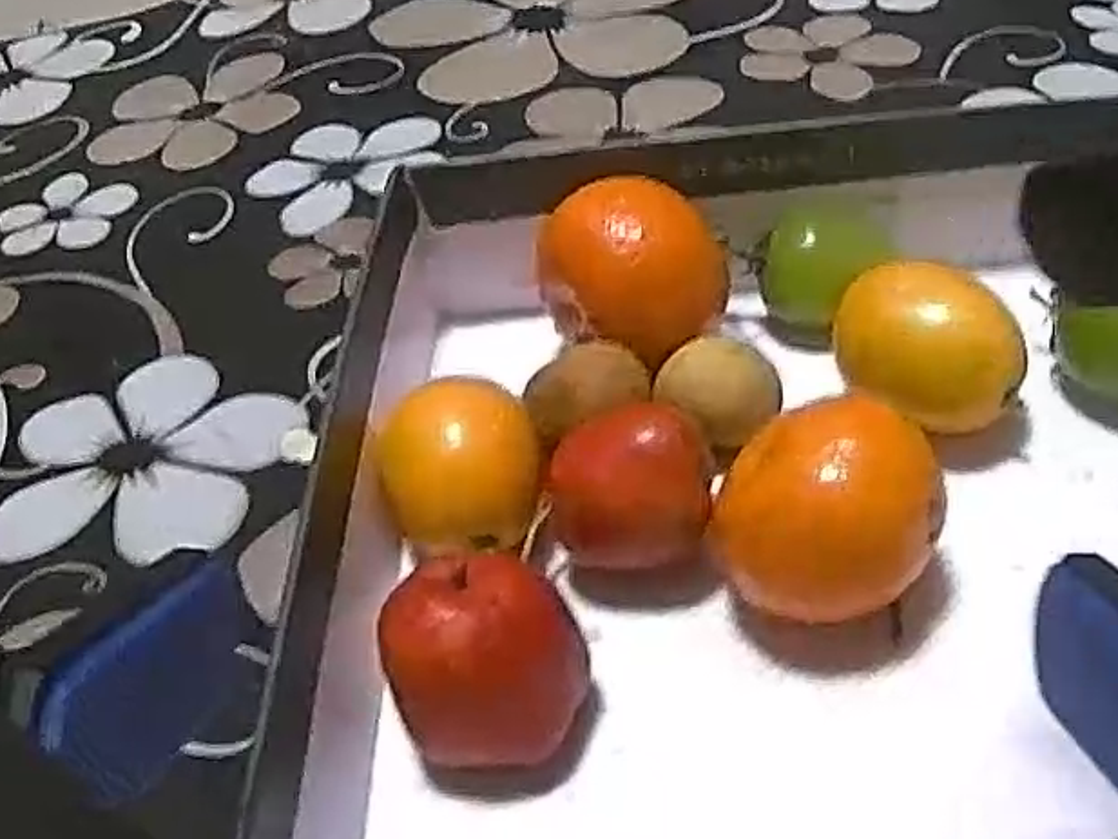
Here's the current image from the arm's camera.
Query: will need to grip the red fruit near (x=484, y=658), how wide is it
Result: 3.3 centimeters
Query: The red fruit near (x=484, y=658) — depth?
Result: 20.0 centimeters
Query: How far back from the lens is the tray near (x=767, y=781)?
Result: 20.9 centimeters
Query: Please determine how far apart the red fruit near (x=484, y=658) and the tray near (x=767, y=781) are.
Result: 5.1 centimeters
